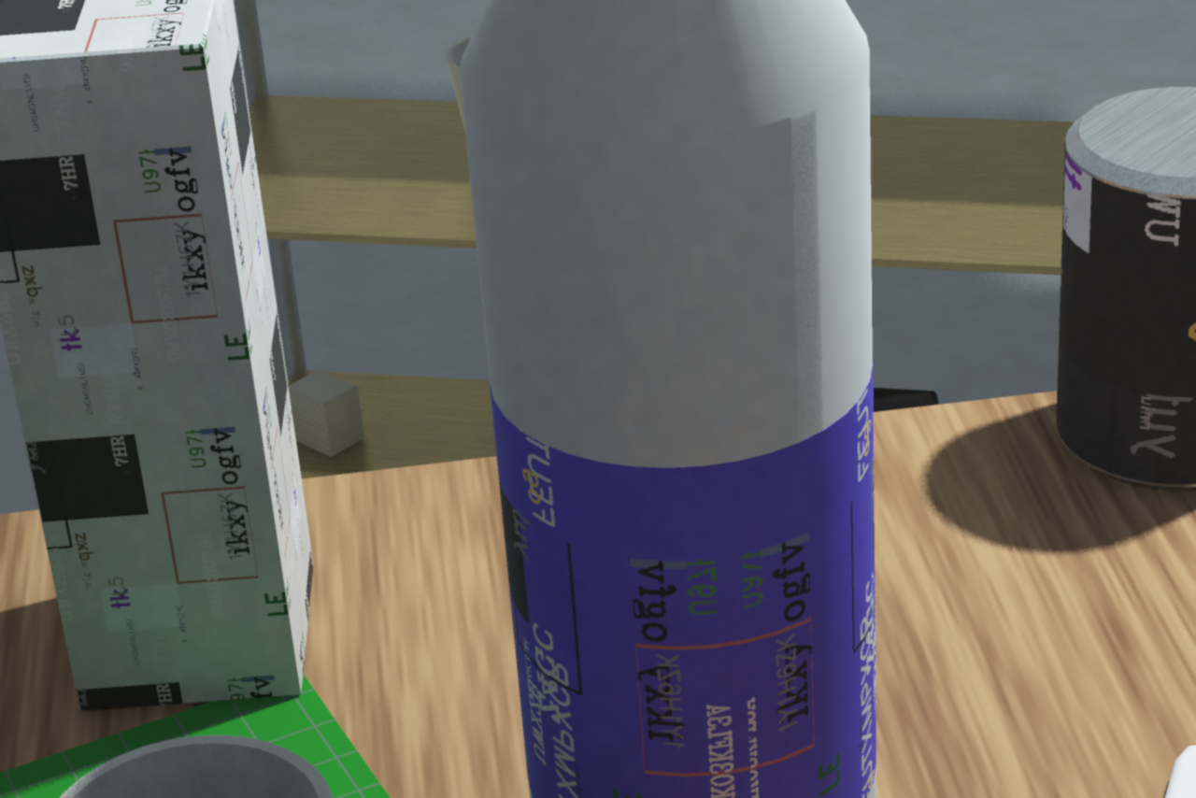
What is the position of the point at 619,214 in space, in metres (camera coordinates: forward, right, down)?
(0.526, 0.004, -0.038)

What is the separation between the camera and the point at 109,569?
28.59 inches

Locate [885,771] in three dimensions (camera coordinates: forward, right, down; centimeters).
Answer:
(70.6, 7.9, 10.2)

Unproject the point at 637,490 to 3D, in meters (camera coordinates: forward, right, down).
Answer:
(0.560, 0.009, 0.020)

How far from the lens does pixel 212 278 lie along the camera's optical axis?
681 mm

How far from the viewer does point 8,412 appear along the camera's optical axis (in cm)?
260.0

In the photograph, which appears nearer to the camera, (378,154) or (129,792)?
(129,792)

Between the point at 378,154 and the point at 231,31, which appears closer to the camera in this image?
the point at 231,31

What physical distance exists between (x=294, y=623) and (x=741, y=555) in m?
0.218

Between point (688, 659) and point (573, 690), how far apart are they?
0.033 m

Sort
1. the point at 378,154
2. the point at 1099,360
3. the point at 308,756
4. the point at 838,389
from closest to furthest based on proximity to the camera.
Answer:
the point at 838,389, the point at 308,756, the point at 1099,360, the point at 378,154

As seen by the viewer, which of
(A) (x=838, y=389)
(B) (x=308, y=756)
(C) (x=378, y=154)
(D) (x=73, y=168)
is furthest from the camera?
(C) (x=378, y=154)

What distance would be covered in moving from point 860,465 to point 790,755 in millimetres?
72

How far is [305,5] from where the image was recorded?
3511 mm

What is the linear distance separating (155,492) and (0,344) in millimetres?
2077

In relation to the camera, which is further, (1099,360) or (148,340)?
(1099,360)

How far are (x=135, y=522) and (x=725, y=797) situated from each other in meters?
0.205

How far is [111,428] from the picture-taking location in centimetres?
70.3

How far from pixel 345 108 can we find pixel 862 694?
1404 millimetres

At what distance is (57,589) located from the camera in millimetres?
729

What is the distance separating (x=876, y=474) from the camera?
83.7 cm

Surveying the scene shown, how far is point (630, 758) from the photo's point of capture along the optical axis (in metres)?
0.600

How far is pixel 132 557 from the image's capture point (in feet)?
2.377
